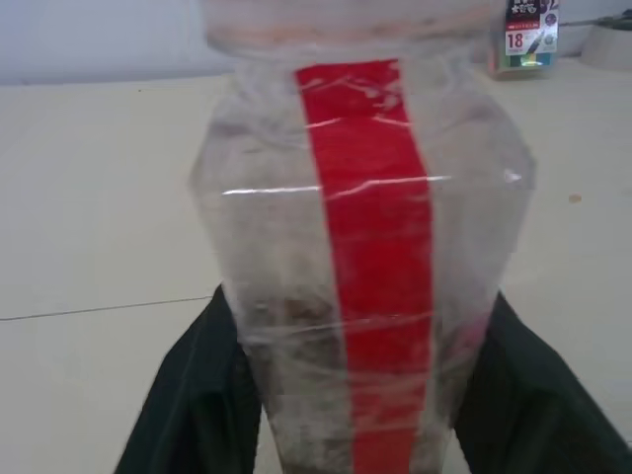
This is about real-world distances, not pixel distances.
The distance of the spot at pixel column 311, row 443 from the spot at pixel column 254, row 403 is about 0.014m.
The distance of the spot at pixel column 292, row 360 from the spot at pixel column 517, row 340 is about 0.038m.
The distance of the spot at pixel column 418, row 435 from the spot at pixel column 473, row 362 is about 0.017m.
Relative to the camera, the spot at pixel column 254, row 403 sits at a depth of 0.068m.
The camera is separated from the spot at pixel column 292, row 360 by 0.064m.
